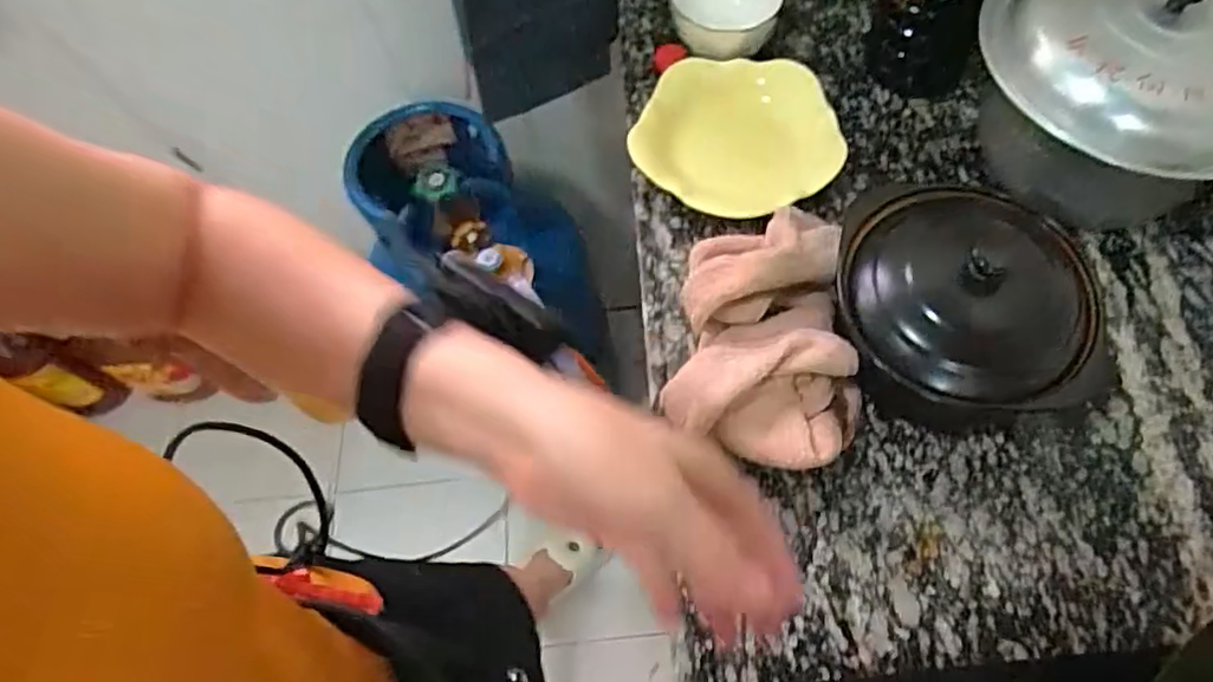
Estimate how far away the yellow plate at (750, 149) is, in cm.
70.2
